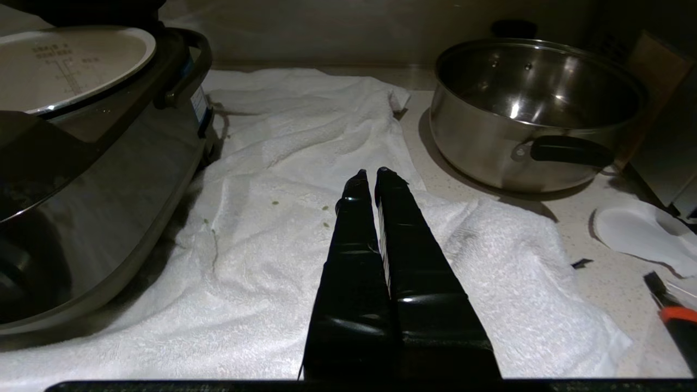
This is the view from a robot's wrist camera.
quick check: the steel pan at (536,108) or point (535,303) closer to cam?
Point (535,303)
